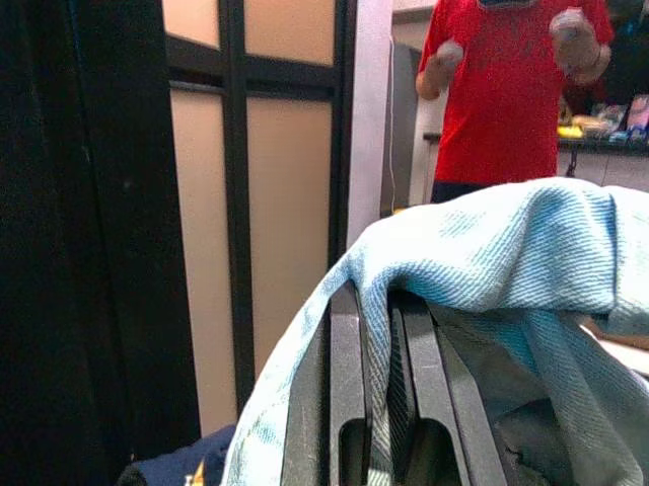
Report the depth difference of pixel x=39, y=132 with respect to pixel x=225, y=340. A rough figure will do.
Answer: -0.63 m
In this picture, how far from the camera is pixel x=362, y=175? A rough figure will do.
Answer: 1.22 m
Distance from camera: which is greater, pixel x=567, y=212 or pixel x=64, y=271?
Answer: pixel x=64, y=271
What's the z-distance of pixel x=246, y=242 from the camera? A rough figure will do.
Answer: 0.93 m
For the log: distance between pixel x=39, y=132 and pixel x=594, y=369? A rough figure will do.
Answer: 0.40 m
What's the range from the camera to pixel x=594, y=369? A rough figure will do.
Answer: 0.10 m
